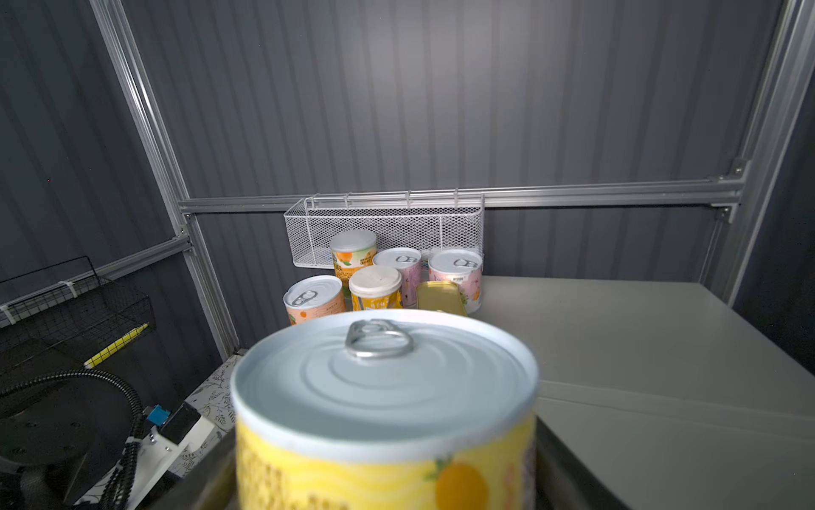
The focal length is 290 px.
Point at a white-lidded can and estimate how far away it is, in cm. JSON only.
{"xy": [456, 266], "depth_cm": 39.0}
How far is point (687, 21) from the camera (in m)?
0.399
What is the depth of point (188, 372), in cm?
85.2
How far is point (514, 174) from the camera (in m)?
0.534
